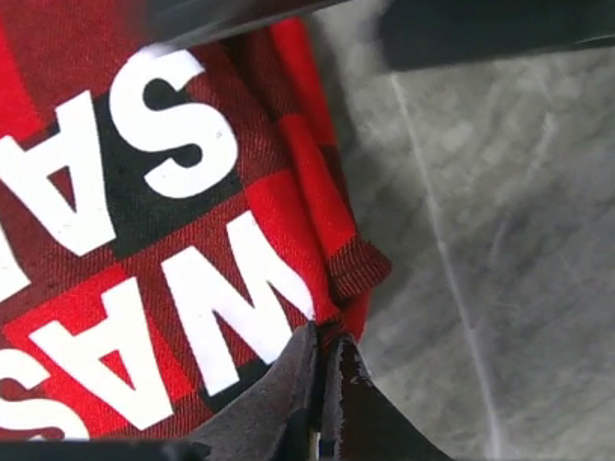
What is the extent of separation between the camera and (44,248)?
16.4 centimetres

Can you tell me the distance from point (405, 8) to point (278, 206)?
0.064 meters

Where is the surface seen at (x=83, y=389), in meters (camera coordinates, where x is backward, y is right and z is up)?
(-0.167, -0.062, -0.045)

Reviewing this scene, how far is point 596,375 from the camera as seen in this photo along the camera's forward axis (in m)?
0.172

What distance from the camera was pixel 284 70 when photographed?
0.168 metres

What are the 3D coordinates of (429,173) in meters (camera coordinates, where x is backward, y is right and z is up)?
(-0.175, 0.037, 0.017)

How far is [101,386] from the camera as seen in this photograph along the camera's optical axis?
166mm

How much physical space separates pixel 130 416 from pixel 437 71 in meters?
0.130

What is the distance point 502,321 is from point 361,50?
0.091m

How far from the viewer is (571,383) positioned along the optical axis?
17.4 centimetres

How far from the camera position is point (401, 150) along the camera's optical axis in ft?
0.578

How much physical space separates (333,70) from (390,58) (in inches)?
0.71

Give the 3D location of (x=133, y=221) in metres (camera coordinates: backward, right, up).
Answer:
(-0.159, -0.045, 0.002)

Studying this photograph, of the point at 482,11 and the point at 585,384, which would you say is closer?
the point at 482,11

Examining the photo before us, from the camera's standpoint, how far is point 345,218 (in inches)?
6.33

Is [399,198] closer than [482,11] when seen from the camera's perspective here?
No

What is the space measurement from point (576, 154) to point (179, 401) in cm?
13.1

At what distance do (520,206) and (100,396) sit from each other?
0.432ft

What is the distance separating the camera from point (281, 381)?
0.346 ft

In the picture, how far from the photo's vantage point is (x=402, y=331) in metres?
0.185

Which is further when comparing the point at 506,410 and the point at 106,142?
the point at 506,410
